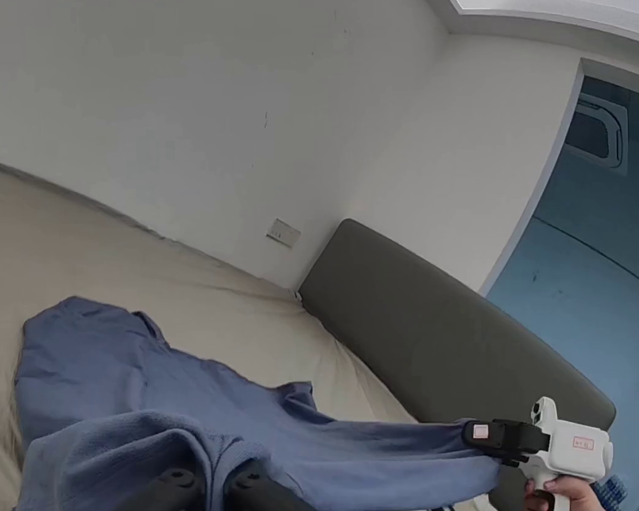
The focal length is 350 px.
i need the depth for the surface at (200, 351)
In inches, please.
27.0 inches
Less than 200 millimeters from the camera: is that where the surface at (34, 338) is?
no
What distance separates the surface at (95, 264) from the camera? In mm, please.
730 millimeters
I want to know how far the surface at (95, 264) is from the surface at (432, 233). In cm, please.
132.7 centimeters
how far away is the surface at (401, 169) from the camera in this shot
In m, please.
1.771 meters
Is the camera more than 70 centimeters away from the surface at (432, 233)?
yes
